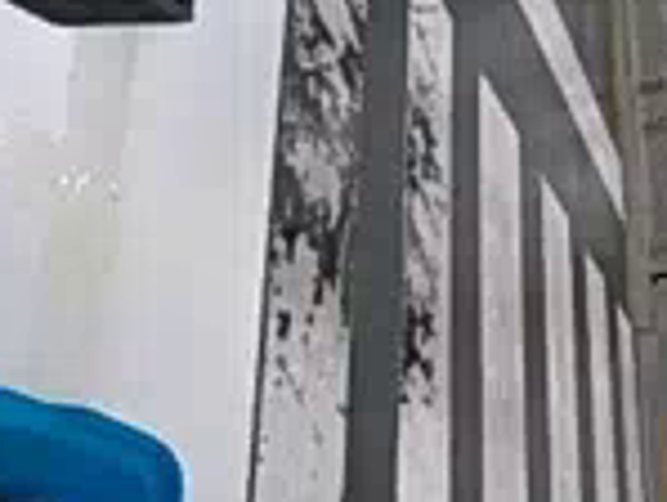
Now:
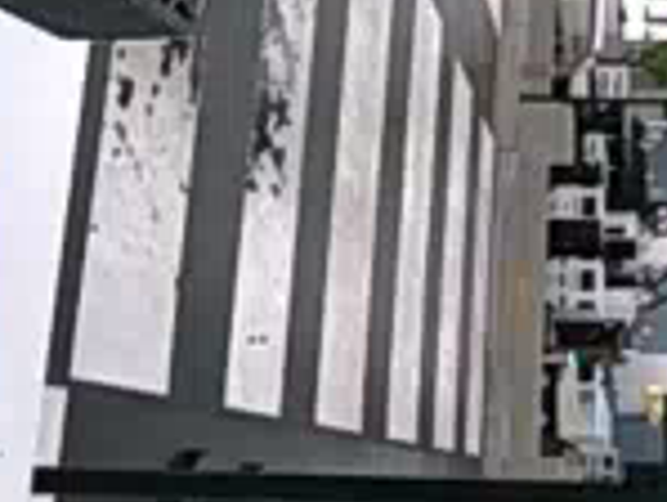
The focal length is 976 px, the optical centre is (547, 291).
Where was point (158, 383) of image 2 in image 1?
out of view
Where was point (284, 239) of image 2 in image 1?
[439, 448]
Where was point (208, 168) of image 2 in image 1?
[363, 387]
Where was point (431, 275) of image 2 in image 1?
[585, 465]
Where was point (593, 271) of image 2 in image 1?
out of view
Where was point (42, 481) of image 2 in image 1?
out of view
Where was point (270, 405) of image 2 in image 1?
out of view
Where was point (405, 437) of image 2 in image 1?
out of view
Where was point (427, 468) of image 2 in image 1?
out of view
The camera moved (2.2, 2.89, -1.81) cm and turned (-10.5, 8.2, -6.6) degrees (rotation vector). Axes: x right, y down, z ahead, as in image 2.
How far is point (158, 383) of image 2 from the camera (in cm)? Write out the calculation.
In image 1: out of view, so can't triangulate
Depth ~ 227.6 cm
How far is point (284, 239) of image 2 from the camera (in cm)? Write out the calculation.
In image 1: (439, 448)
Lens distortion: small
Without the rotation = (439, 448) rotated by (10.5, -8.2, 6.6) degrees = (289, 248)
Shift in y = 248 - 239 = 9 px, too small to triangulate
Depth ~ 302.2 cm
